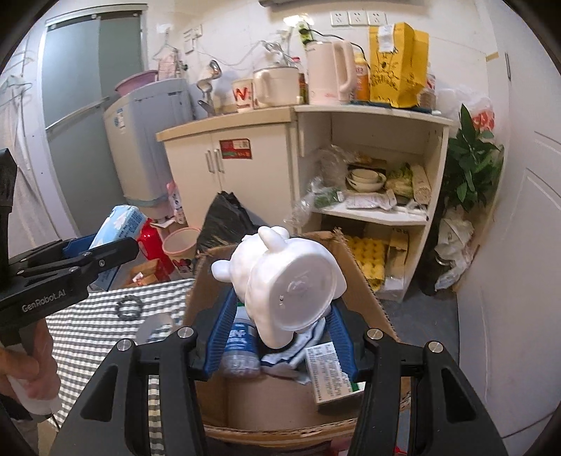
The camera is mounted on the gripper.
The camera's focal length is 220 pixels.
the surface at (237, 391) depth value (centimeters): 27
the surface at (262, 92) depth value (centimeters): 60
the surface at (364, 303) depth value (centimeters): 26
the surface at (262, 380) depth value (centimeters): 29
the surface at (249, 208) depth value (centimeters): 90
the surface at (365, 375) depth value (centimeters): 6
